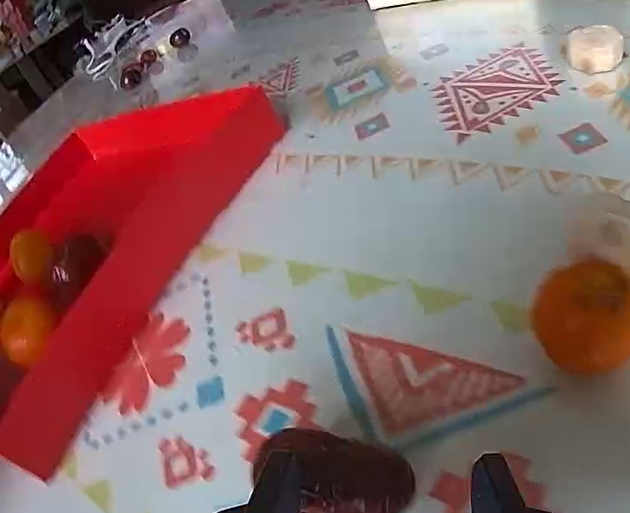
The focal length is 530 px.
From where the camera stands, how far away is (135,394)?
212 mm

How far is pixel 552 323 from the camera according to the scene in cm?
12.7

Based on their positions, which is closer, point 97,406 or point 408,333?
point 408,333

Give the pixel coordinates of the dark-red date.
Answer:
[344,477]

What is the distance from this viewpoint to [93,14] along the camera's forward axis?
124.50 inches

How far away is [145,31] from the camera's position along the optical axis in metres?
0.86

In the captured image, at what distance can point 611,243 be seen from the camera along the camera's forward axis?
0.13 m

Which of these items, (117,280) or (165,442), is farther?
(117,280)

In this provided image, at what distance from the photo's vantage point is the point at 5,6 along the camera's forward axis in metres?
3.40

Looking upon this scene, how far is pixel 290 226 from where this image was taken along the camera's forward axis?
24.4 cm

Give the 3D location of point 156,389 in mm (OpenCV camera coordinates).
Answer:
(-68, 54, 208)

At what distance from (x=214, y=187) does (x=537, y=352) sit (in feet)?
0.61

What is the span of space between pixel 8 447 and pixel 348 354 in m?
0.15

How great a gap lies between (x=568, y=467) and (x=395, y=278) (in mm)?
96

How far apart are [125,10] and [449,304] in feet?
12.65

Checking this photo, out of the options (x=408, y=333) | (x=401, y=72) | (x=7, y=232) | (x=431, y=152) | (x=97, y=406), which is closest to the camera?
(x=408, y=333)

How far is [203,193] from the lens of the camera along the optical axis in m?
0.27

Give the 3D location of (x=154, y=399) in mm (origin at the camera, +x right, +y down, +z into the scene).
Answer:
(-68, 57, 205)
